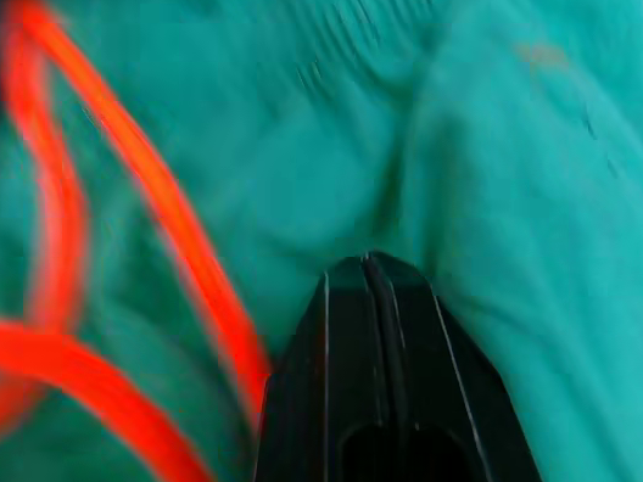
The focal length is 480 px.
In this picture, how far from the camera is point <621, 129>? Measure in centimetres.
11.1 centimetres
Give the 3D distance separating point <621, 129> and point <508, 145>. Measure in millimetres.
41 millimetres
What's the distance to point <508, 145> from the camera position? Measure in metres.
0.093 metres
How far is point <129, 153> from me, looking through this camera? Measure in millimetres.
99 millimetres
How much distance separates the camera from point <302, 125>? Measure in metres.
0.109 metres
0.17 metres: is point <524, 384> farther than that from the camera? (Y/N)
N
